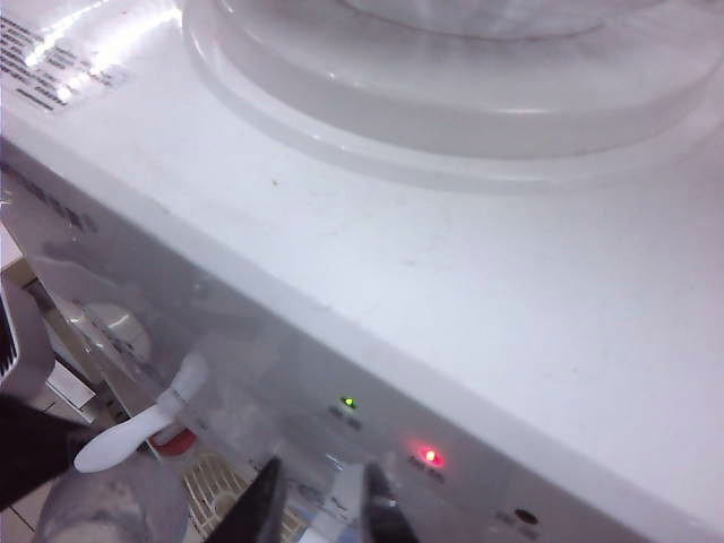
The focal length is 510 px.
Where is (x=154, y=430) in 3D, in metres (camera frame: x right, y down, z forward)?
(-0.108, 0.081, 0.260)

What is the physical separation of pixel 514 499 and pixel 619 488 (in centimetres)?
2.3

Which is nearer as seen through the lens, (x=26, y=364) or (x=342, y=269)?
(x=342, y=269)

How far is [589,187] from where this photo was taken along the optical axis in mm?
148

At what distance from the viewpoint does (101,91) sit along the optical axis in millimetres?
167

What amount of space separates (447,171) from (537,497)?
0.285 feet

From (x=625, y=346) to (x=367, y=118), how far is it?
3.62 inches

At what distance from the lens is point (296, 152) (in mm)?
153

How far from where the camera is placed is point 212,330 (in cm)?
15.3

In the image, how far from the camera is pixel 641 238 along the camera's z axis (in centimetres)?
13.7

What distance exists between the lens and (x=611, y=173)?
0.151m

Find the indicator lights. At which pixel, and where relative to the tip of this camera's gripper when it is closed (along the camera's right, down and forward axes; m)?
[429,455], offset (0.023, 0.007, 0.026)

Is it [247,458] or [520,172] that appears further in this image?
[247,458]

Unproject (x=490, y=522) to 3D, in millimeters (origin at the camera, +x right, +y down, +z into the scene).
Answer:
(30, 61, 125)

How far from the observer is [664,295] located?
0.412 feet

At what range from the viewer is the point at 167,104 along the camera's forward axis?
164mm

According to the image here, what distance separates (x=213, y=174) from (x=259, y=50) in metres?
0.047

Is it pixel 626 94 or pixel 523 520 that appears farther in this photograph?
pixel 626 94
